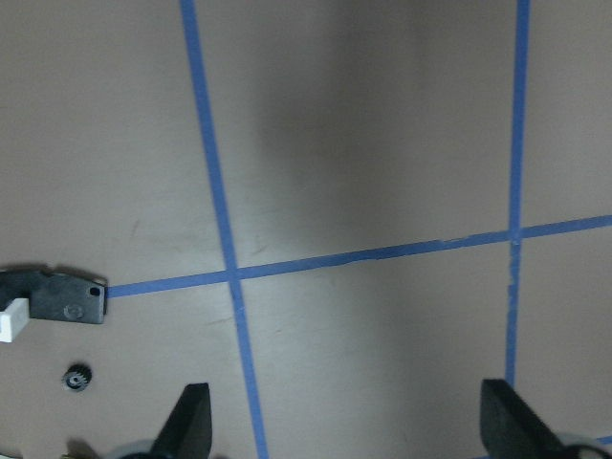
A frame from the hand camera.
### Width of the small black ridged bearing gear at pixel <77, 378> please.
~3 cm

